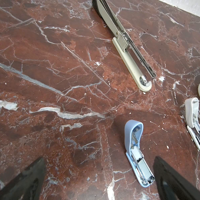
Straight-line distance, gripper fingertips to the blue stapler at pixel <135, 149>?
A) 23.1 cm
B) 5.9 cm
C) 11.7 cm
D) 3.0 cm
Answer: C
